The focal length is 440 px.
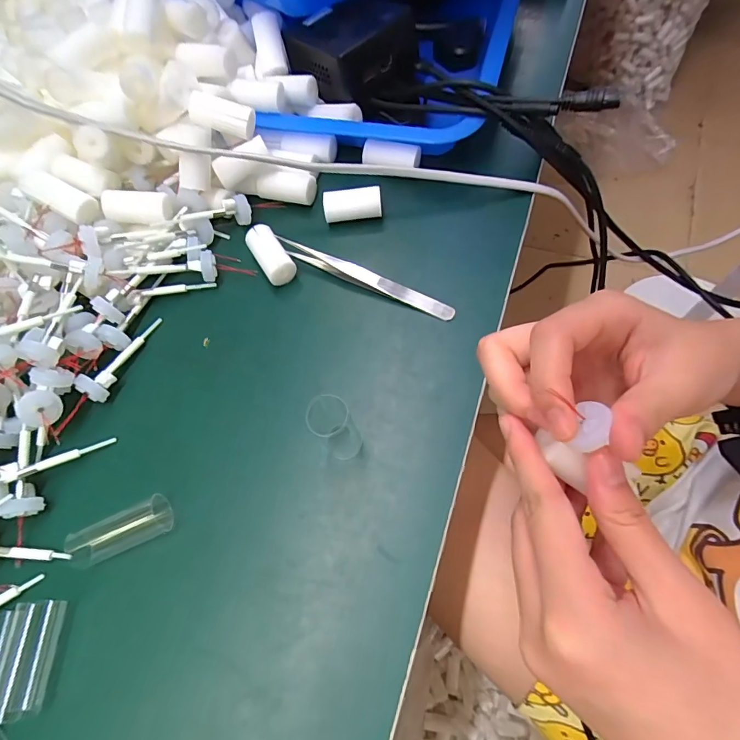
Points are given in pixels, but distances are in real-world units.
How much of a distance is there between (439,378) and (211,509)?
15.0 cm

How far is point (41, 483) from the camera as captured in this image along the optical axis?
0.256 m

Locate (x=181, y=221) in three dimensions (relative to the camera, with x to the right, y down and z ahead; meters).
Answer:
(-0.130, -0.103, 0.301)

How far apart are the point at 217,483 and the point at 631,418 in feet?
0.686

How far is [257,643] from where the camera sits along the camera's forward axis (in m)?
0.217

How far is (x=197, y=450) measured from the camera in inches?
10.24

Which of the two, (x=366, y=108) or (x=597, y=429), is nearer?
(x=597, y=429)

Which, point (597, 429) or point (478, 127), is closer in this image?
point (597, 429)

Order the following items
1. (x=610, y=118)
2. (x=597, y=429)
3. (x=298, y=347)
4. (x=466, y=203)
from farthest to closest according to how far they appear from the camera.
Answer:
(x=610, y=118) > (x=466, y=203) > (x=298, y=347) > (x=597, y=429)

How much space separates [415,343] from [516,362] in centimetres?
8.6

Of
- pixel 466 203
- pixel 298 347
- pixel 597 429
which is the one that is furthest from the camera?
pixel 466 203

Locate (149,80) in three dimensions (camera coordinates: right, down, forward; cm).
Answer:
(-14.1, -18.5, 28.0)

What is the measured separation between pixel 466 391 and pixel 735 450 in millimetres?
168

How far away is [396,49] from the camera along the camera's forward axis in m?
0.322

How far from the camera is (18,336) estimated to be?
23.9 cm

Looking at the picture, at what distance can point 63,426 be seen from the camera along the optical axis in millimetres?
263

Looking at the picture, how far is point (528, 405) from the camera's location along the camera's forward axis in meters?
0.182

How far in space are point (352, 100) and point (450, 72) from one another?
108 millimetres

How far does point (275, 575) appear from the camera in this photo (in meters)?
0.227

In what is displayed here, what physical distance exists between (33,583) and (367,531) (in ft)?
0.601

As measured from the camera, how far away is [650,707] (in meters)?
0.125

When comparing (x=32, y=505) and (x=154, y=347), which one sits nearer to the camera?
(x=32, y=505)

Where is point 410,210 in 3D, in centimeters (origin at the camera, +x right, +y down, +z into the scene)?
(3.0, -11.6, 31.8)
